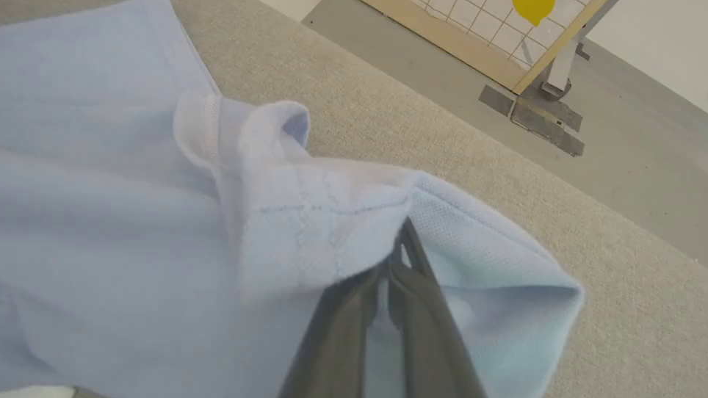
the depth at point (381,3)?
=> Around 75.5 cm.
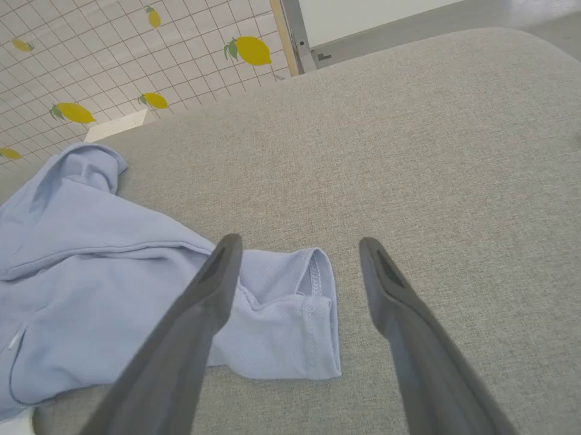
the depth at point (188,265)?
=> Around 23.3 cm.
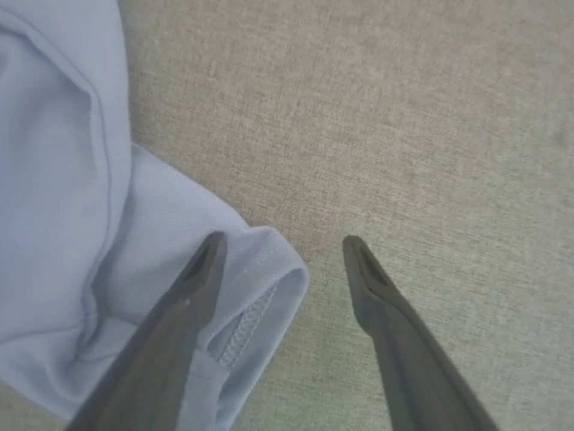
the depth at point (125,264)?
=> Around 10.0 cm.
